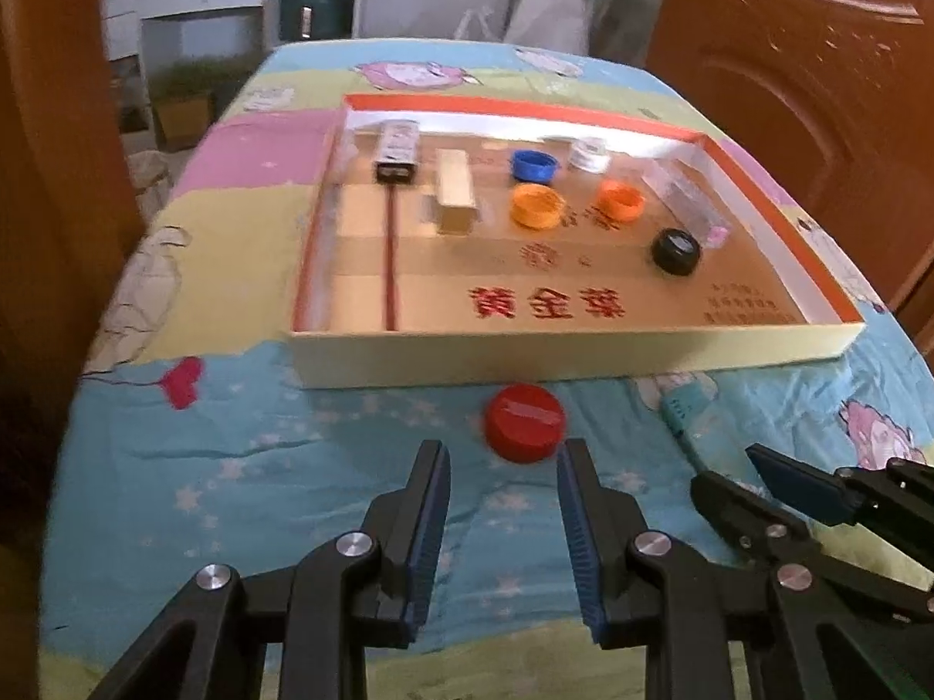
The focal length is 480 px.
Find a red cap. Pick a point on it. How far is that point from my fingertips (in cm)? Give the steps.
Where the fingertips would meet: pixel (507, 454), depth ≈ 13.1 cm
Red cap: pixel (526, 420), depth ≈ 17.1 cm
Forward = object depth - fingertip depth = 17.1 - 13.1 = 4.0 cm
Right of the fingertips ≈ 0.7 cm
Down from the fingertips ≈ -0.2 cm
Total distance = √(forward² + right² + down²) = √(4.0² + 0.7² + (-0.2)²) = 4.1 cm
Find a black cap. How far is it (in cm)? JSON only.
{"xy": [676, 253], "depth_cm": 25.5}
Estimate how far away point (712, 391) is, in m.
0.21
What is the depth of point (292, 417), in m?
0.16
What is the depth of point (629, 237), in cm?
27.5
